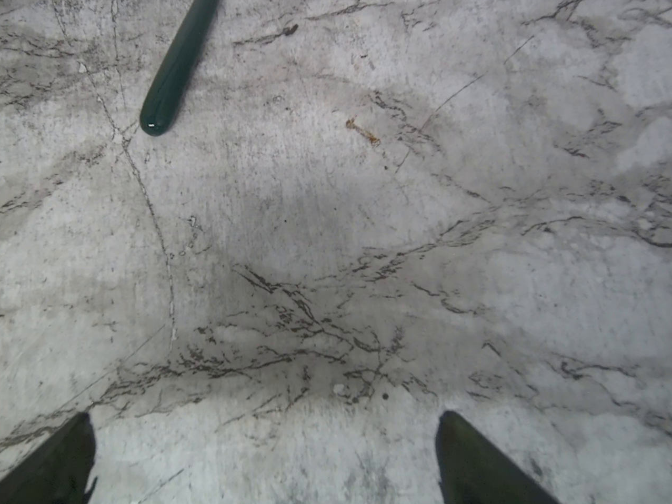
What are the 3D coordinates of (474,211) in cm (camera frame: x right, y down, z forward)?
(6.3, -1.8, 18.2)

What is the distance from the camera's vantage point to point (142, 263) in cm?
14.8

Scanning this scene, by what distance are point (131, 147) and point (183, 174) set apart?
0.029 m

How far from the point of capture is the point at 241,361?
150mm

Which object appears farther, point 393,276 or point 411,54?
point 411,54

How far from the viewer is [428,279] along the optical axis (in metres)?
0.172

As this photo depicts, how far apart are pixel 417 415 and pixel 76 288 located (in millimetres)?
157

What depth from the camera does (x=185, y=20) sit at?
162 millimetres

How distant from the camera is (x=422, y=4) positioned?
0.650 ft

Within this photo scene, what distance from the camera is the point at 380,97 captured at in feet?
0.603

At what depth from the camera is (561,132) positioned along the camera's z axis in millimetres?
198

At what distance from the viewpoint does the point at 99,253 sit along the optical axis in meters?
0.144

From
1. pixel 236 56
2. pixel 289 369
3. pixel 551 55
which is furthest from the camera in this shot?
pixel 551 55

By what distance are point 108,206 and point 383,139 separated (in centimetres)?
13.6

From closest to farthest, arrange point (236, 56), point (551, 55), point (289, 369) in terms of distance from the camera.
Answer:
point (289, 369)
point (236, 56)
point (551, 55)

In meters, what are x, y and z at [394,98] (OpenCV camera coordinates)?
(0.028, -0.073, 0.185)

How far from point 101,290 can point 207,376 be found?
60 millimetres

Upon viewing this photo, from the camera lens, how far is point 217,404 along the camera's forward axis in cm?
14.5

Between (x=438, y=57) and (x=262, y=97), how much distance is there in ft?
0.309

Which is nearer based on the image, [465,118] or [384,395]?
[384,395]

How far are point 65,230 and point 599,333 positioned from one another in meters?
0.244

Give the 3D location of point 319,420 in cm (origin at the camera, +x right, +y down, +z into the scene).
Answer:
(-0.8, 6.6, 15.2)
